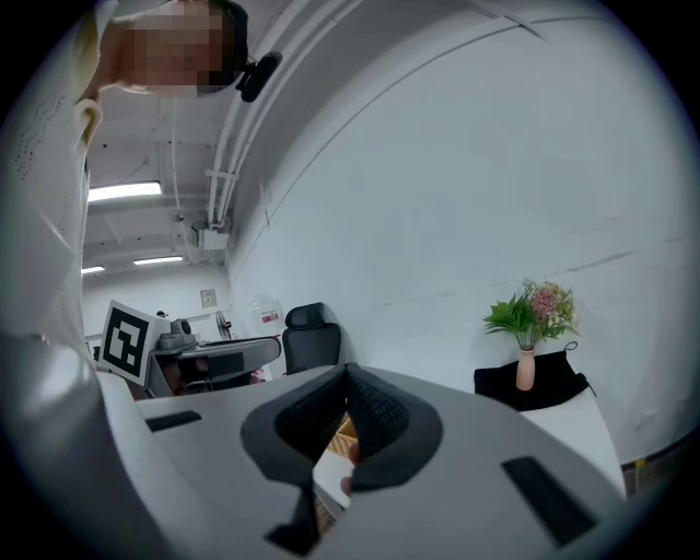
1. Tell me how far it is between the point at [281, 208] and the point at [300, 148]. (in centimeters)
Close to 57.0 centimeters.
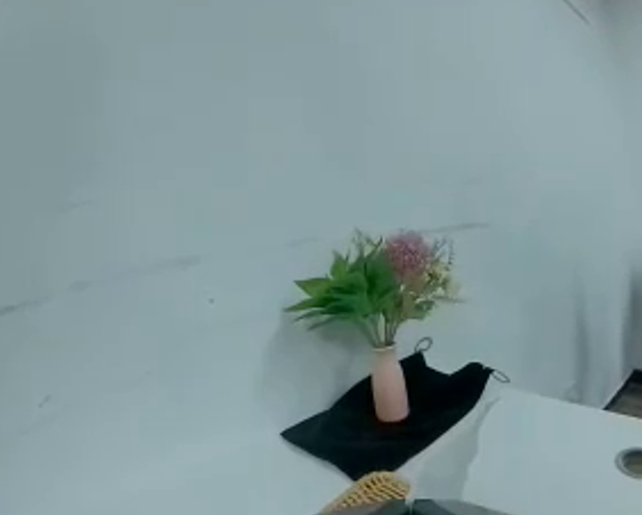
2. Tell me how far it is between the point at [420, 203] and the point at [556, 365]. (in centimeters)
Close to 86.0 centimeters.
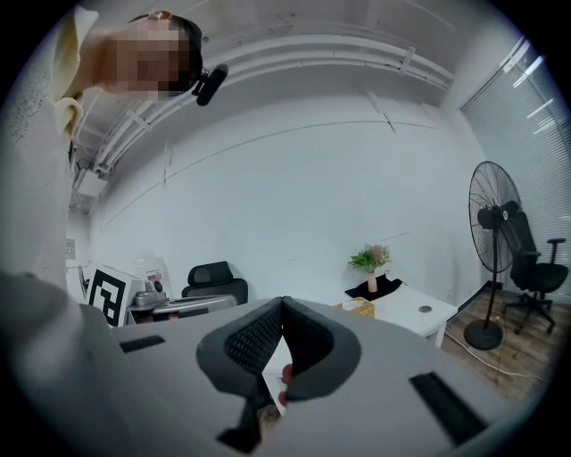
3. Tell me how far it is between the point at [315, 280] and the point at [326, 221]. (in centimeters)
Close to 43.2 centimeters.
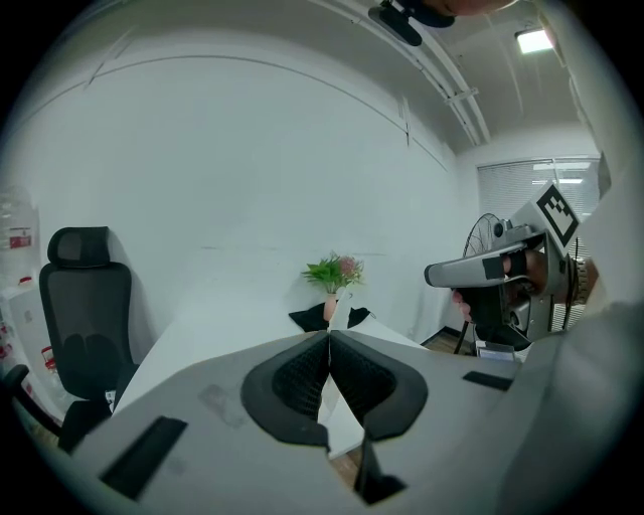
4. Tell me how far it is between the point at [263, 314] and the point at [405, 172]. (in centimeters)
Close to 138.8 centimeters.
